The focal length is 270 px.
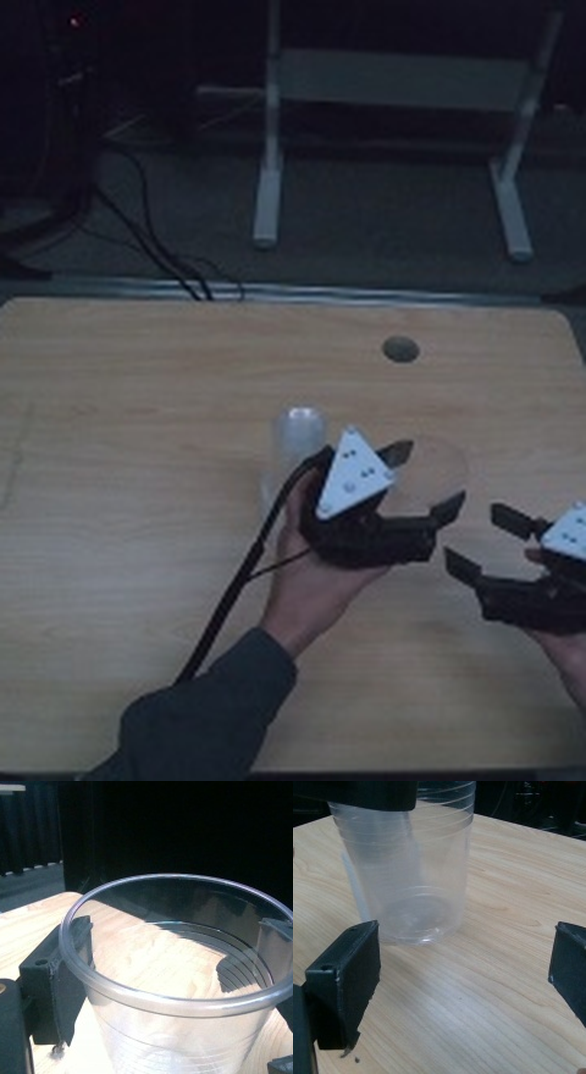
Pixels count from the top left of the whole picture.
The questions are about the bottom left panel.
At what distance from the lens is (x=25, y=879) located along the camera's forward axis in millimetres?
2192

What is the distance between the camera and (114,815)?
4.204 ft

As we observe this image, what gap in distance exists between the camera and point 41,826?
2.255 m

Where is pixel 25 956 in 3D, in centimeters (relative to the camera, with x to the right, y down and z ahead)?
(-17.1, 4.0, 37.4)

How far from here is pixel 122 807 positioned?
122.6cm

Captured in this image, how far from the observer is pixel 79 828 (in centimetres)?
144.7

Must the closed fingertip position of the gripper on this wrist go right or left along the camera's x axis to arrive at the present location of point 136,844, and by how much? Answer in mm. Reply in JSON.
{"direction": "left", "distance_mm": 60}

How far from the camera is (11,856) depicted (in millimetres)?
2143

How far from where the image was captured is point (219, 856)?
949mm

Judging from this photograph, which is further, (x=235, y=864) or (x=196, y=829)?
(x=196, y=829)

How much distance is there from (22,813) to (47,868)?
514 millimetres

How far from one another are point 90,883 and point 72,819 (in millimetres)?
354

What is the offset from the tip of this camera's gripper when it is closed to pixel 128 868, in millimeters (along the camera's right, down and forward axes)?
(-100, -306, 1226)

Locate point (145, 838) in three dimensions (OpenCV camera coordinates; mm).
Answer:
(-2, -397, 1190)

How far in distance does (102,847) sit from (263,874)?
0.882m

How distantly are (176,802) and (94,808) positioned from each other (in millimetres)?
507

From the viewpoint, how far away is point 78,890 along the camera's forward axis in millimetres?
1597

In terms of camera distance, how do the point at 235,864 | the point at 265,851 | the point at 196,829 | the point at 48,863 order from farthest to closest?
1. the point at 48,863
2. the point at 196,829
3. the point at 235,864
4. the point at 265,851

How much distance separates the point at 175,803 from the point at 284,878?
1.633 feet

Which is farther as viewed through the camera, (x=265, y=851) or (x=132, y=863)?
(x=132, y=863)

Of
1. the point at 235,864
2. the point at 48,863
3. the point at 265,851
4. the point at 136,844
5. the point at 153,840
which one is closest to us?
the point at 265,851

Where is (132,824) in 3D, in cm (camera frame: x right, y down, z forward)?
(-6.4, -47.6, 122.2)

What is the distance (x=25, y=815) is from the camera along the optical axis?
2.121 meters

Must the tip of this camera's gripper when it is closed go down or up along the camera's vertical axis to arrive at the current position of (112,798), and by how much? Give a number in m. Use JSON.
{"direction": "up", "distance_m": 0.617}

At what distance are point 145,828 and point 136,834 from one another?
7.3 centimetres

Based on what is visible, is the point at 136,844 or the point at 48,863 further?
the point at 48,863

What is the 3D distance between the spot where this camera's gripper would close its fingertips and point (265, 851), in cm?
84.2
